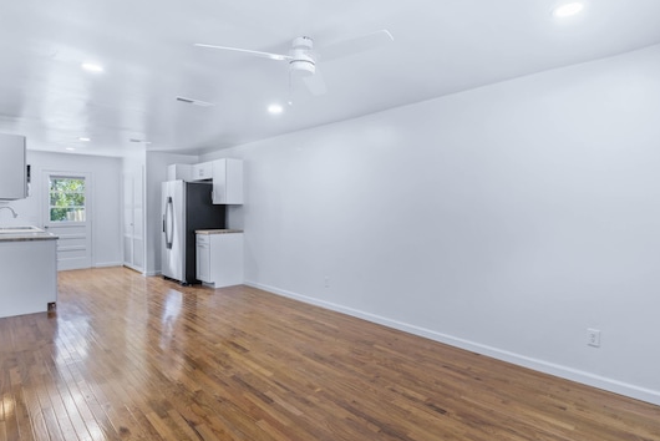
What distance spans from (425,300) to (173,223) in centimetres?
494

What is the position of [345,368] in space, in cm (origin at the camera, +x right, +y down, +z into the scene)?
(14, 129, 327)

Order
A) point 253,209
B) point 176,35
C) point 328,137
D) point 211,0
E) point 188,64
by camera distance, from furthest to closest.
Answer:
point 253,209 > point 328,137 > point 188,64 > point 176,35 > point 211,0

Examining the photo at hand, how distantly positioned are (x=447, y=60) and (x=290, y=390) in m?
2.83

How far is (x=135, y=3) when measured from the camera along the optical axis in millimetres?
2283

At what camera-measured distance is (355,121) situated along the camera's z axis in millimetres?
4918

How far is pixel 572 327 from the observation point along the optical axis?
3076 millimetres

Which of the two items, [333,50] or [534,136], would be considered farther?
[534,136]

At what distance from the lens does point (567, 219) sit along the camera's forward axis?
123 inches

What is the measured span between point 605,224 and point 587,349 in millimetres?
999

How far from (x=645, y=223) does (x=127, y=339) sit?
4696 mm

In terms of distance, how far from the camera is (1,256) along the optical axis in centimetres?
480

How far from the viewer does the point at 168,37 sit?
2.72 metres

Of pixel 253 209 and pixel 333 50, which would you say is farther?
pixel 253 209

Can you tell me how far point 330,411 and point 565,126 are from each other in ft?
9.44

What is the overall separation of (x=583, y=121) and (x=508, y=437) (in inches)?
95.4

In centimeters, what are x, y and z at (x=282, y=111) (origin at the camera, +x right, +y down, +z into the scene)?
(-57, -129, 465)

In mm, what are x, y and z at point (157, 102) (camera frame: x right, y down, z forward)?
(-1886, -1280, 4291)

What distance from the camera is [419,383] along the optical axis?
2994 mm

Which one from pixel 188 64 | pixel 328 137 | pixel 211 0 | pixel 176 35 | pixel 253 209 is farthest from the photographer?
pixel 253 209

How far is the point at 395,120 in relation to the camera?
443 centimetres

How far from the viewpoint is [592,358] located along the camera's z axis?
296 centimetres

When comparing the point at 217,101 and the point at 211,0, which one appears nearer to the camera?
the point at 211,0
